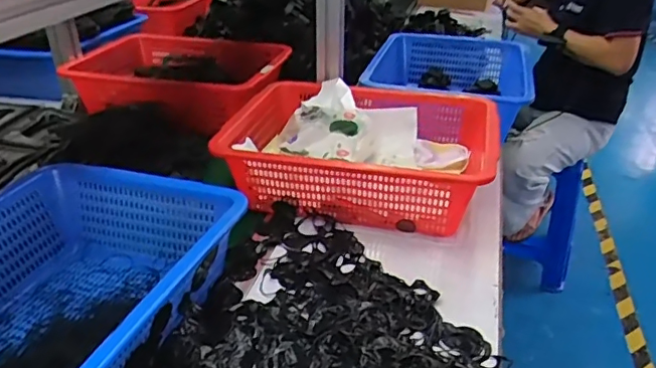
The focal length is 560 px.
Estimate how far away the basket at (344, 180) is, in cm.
87.5
